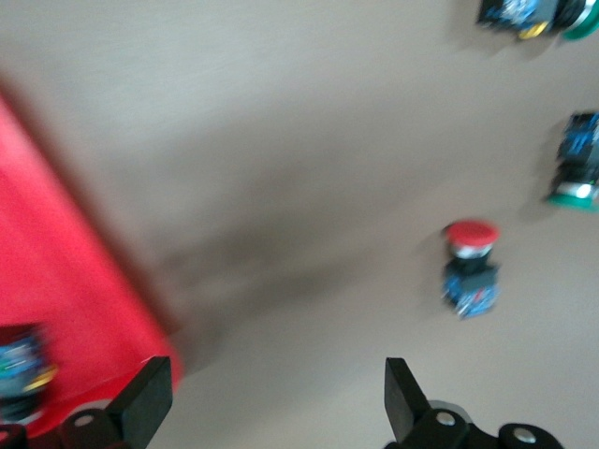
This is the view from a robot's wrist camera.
I'm the arm. In my wrist camera, how far is the red-capped button above or below where I'm pointing, in cm?
Answer:
4.6 up
What is the full left/right, up/down, forward/back move of the jaws toward the red tray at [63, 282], in cm?
Answer:
16.3 left, 1.4 up, 9.7 forward
If you want to line up with the red-capped button, is it a left or a right move?
Answer:
right
What is the forward (approach-axis) distance from the jaw tips to the red-capped button, in cm?
Answer:
13.9
